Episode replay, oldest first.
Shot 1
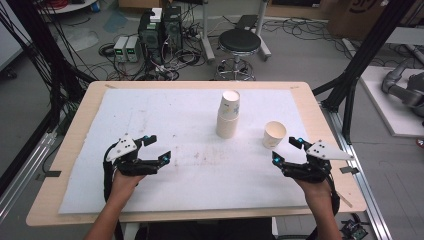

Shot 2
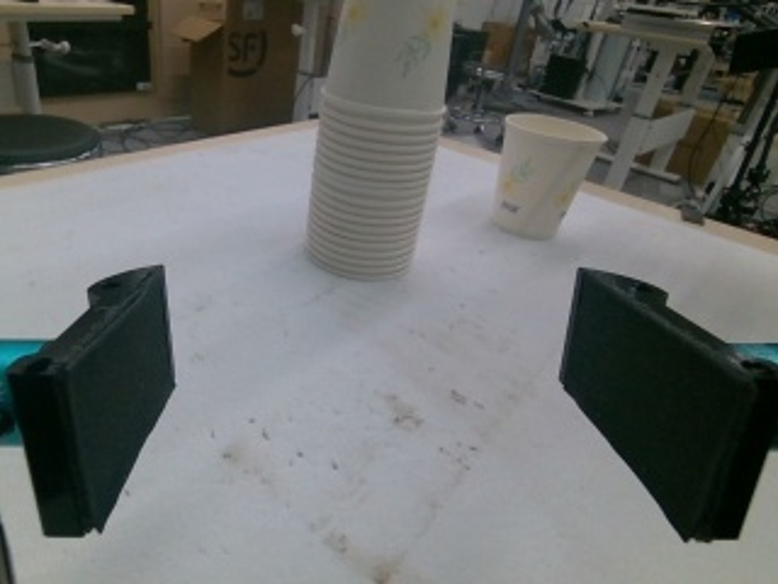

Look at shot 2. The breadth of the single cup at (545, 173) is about 61 millimeters.
